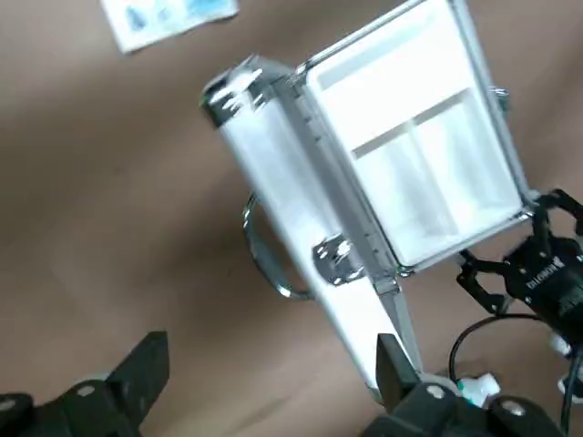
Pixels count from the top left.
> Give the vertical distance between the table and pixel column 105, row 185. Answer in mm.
0
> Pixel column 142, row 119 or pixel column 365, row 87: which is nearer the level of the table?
pixel column 142, row 119
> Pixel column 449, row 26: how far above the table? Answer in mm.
112
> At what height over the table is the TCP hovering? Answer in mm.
338
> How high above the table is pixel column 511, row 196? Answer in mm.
115
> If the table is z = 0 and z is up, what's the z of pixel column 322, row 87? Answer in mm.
109
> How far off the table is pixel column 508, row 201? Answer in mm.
114
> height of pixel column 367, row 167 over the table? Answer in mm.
106
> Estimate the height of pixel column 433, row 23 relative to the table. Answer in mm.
109
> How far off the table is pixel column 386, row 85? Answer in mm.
103
